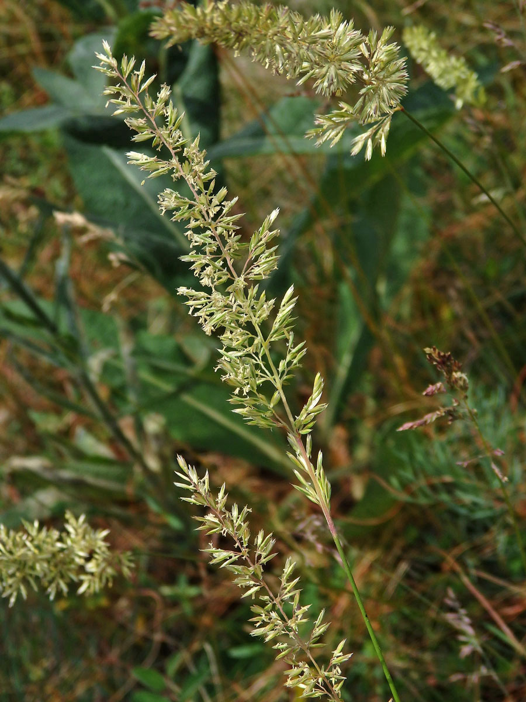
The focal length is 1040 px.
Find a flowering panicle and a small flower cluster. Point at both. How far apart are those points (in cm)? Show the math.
Flowering panicle: pixel (227, 271), depth: about 18.7 cm
Small flower cluster: pixel (439, 387), depth: about 22.3 cm
Gap across the image: about 5.0 cm
Depth gap = 22.3 - 18.7 = 3.6 cm
Distance = sqrt(gap across the image^2 + depth gap^2) = sqrt(5.0^2 + 3.6^2) = 6.2 cm
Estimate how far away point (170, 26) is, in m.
0.18
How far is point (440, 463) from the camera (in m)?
0.33
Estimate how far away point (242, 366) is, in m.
0.19
